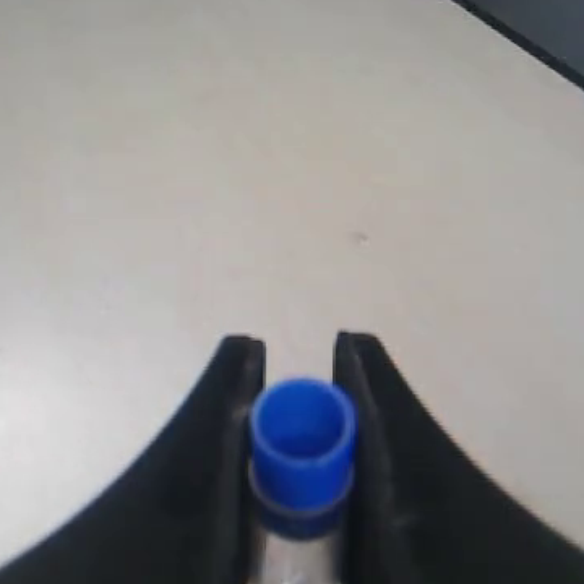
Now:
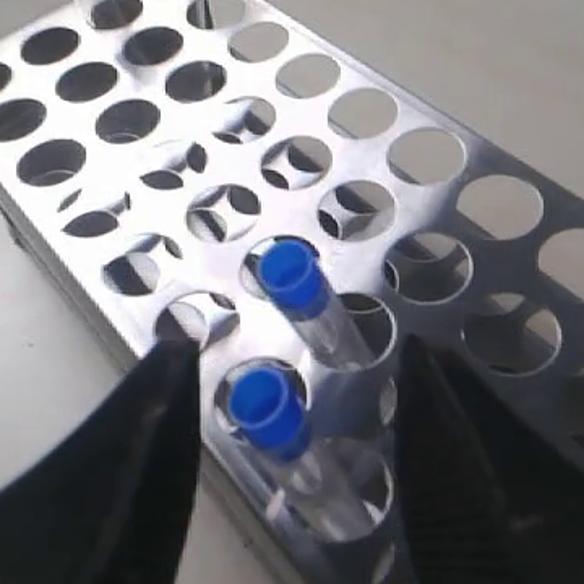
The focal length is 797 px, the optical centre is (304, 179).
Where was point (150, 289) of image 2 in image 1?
out of view
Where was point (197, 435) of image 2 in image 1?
on the gripper
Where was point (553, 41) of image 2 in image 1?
out of view
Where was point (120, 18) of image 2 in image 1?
out of view
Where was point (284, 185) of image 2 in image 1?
out of view
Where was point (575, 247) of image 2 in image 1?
out of view
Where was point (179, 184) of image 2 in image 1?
out of view
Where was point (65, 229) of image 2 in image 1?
out of view
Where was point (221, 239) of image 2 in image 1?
out of view
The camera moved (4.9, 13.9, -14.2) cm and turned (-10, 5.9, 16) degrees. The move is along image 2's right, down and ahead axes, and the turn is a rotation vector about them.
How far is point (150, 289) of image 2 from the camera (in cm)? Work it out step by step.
Same point in image 1: out of view, so can't triangulate
Depth by eye ≈ 21.0 cm
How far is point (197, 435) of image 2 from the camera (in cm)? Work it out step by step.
Same point in image 1: it moves with the camera, so can't triangulate
Depth by eye ≈ 11.3 cm
